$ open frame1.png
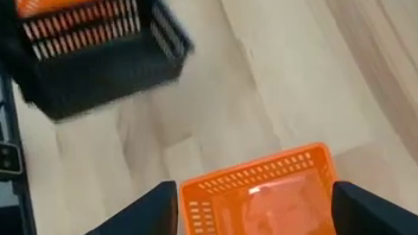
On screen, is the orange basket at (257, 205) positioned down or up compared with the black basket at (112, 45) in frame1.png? down
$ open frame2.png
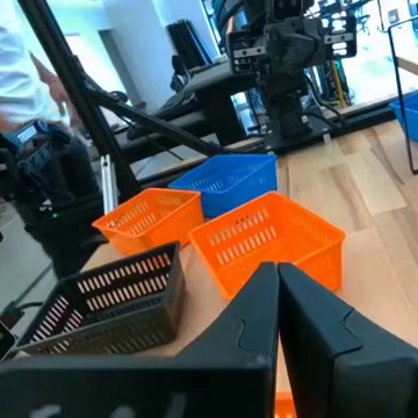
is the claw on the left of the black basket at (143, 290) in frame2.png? No.
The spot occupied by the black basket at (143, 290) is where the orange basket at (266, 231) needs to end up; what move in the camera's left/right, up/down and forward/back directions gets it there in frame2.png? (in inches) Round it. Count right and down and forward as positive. (-6, +3, +0)
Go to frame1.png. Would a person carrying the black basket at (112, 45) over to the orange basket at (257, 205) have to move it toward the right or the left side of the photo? right
